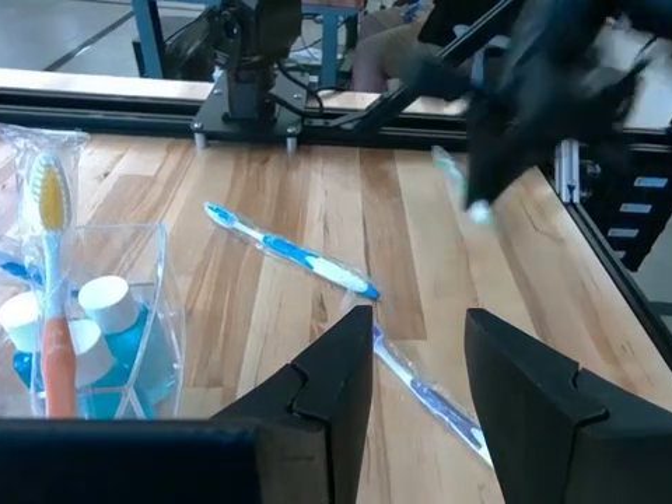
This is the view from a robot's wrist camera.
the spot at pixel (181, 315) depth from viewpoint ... 34.9 cm
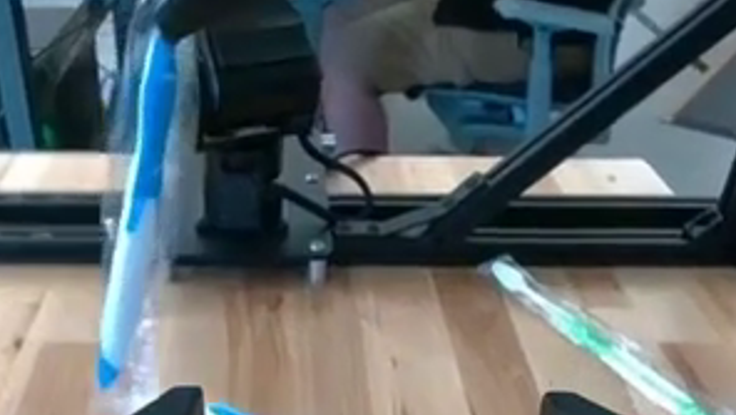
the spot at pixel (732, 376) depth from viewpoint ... 49.5 cm
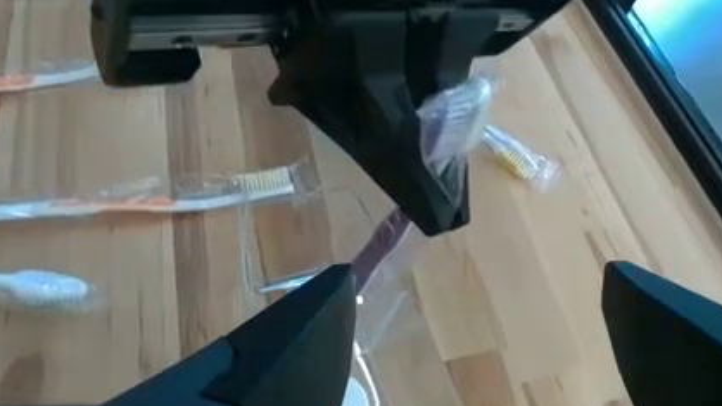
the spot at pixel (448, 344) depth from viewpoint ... 32.1 cm
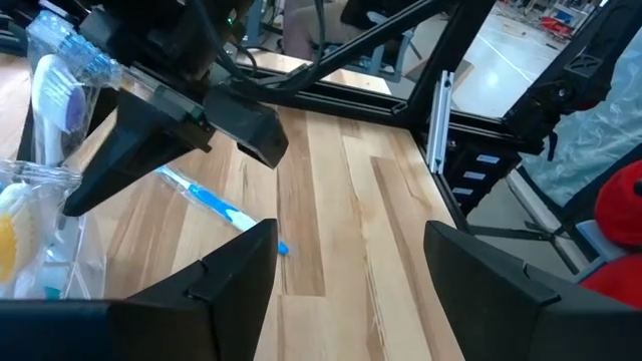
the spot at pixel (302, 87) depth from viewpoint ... 47.5 cm
